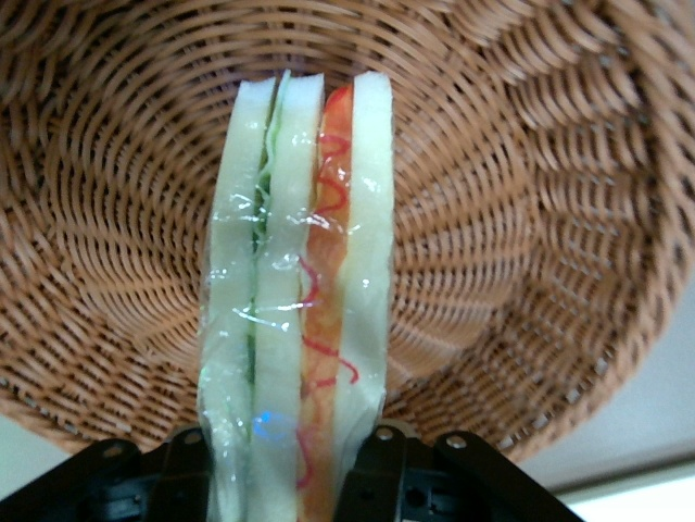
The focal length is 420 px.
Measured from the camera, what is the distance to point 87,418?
0.21 m

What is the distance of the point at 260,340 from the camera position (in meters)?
0.11

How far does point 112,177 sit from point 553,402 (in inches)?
8.48

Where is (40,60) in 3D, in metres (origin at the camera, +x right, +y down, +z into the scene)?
(-0.105, -0.070, 0.143)

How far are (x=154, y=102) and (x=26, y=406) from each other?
15.2 centimetres

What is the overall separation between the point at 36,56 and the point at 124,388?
0.531 ft

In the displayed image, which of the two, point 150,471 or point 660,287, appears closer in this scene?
point 150,471

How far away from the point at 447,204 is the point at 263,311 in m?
0.10

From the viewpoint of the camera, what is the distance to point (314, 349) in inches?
4.25

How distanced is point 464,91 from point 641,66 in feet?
0.18

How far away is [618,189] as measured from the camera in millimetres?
144

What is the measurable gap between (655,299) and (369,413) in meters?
0.12

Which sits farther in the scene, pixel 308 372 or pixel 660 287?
pixel 660 287

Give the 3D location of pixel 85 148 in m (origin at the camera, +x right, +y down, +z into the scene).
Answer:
(-0.103, -0.046, 0.163)

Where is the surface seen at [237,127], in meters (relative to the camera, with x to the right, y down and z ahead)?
(-0.032, -0.039, 0.120)

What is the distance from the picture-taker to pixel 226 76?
0.15 meters

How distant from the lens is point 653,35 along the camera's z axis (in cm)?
10.6

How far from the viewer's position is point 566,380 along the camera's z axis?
0.19m

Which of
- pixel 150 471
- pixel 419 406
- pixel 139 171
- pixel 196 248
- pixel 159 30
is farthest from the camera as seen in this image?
pixel 419 406

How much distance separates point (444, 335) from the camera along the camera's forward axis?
0.715 ft

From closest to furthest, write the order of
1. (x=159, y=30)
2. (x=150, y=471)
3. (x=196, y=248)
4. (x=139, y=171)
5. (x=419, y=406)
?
(x=150, y=471), (x=159, y=30), (x=139, y=171), (x=196, y=248), (x=419, y=406)

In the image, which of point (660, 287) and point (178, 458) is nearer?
point (178, 458)

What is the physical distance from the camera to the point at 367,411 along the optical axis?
110 mm
